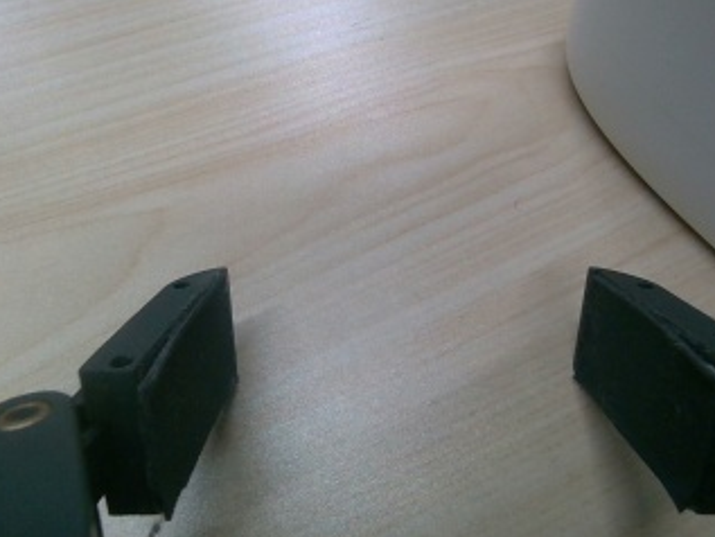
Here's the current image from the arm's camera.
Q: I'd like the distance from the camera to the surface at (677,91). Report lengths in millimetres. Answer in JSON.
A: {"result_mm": 132}
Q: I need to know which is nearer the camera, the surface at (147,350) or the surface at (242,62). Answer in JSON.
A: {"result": "surface at (147,350)"}
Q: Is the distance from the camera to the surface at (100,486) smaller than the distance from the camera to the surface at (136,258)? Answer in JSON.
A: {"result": true}
